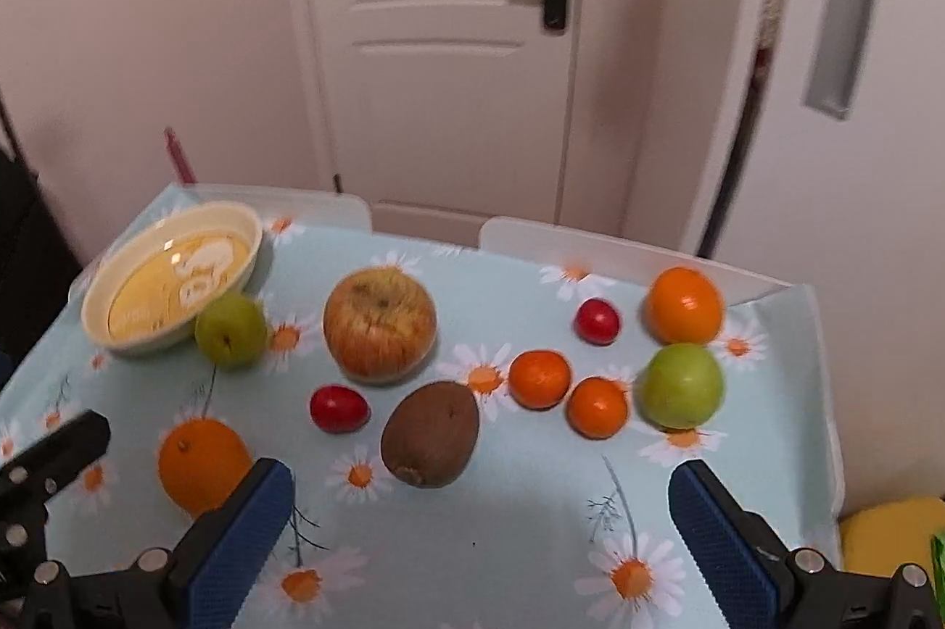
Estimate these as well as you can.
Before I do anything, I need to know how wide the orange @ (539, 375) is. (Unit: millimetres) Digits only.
37
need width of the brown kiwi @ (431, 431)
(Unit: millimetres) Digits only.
47
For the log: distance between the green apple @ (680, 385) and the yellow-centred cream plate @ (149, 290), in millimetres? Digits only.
454
